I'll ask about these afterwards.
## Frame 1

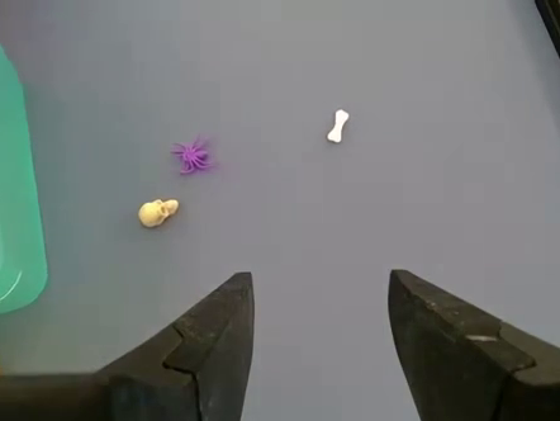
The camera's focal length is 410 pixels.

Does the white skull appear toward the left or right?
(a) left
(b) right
a
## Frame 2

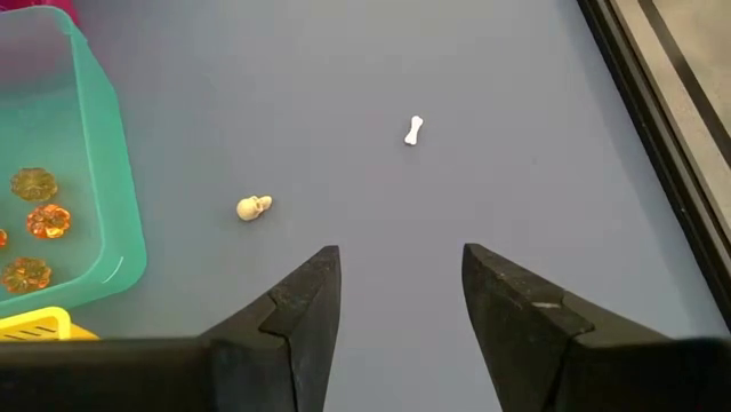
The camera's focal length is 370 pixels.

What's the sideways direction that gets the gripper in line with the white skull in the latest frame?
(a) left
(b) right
a
